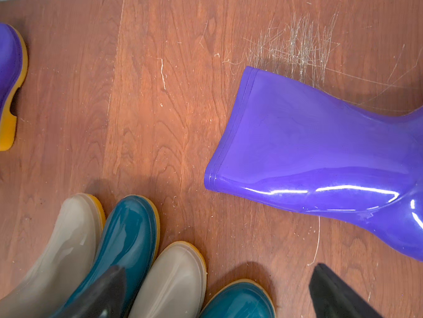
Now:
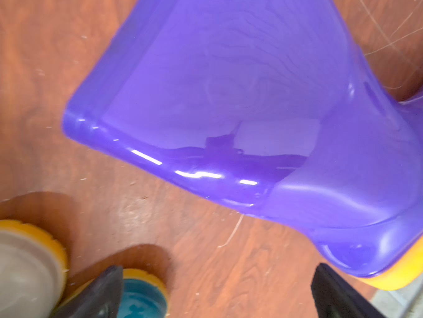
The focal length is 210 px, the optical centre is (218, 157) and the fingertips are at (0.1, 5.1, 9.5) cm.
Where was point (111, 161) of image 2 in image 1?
[224, 203]
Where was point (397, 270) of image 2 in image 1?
out of view
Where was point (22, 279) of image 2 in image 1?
[188, 272]
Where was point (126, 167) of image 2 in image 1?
[232, 206]
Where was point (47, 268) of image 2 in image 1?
[198, 268]
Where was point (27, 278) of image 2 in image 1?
[190, 272]
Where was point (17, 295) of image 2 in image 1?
[185, 282]
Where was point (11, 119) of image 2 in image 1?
[183, 189]
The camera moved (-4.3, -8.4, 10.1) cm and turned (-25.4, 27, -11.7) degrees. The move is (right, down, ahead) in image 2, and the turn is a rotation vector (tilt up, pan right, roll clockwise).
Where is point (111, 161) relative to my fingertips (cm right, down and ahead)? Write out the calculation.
Same point in image 1: (224, 203)
Lens distortion: small, but non-square pixels can throw off triangulation
Estimated depth ≈ 16.3 cm
Right of the camera = (x − centre x) × depth / focal length = (111 − 218) × 16.3 / 210 = -8.3 cm
Down from the camera = (y − centre y) × depth / focal length = (161 − 157) × 16.3 / 210 = 0.3 cm
From the fingertips = (right, down, depth) − fingertips = (-8.3, 0.3, 16.3) − (0.1, 5.1, 9.5) = (-8.4, -4.8, 6.8) cm
Between the fingers? no
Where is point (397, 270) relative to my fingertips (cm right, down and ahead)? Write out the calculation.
Same point in image 1: out of view, so can't triangulate
Estimated depth ≈ 16.1 cm
Right of the camera ≈ 13.8 cm
Down from the camera ≈ 8.1 cm
From the fingertips = (right, down, depth) − fingertips = (13.8, 8.1, 16.1) − (0.1, 5.1, 9.5) = (13.7, 3.0, 6.6) cm
Between the fingers? no
